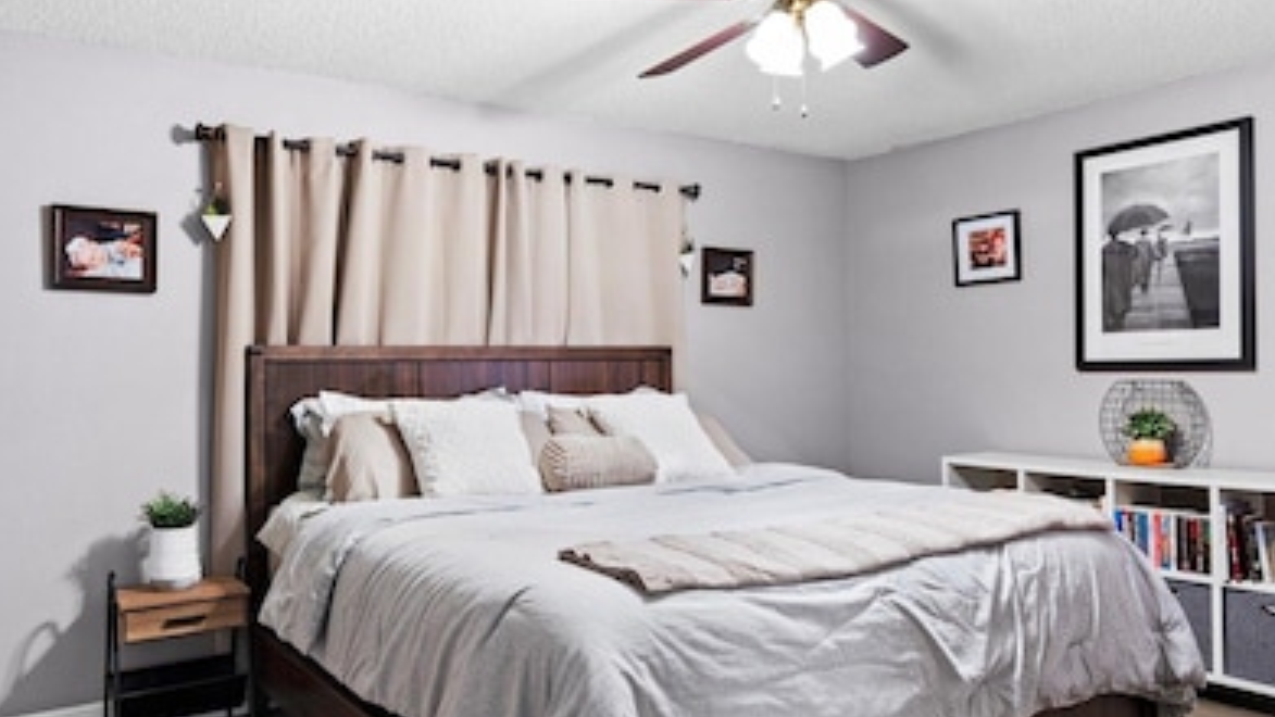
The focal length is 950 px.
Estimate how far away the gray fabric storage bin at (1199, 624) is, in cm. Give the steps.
Opposite edges: (1172, 579), (1214, 668)
Real span ≈ 36.4 cm
Apparent span = sqrt((1214 - 1172)^2 + (668 - 579)^2) = 98 px
Distance from the camera = focal length * real span / apparent span = 950 * 36.4 / 98 = 352.9 cm
